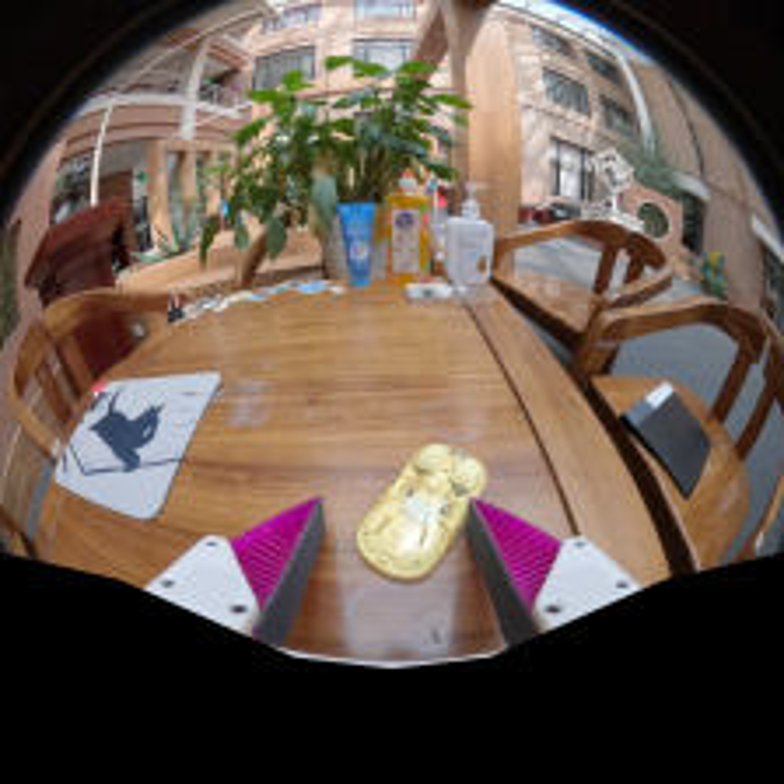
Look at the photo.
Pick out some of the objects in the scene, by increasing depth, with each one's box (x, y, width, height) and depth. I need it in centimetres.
yellow dish soap bottle: [385, 168, 45, 119], 46.0 cm
blue squeeze tube: [336, 203, 38, 84], 48.1 cm
white pump bottle: [444, 182, 50, 105], 49.0 cm
wooden chair: [494, 220, 182, 130], 86.3 cm

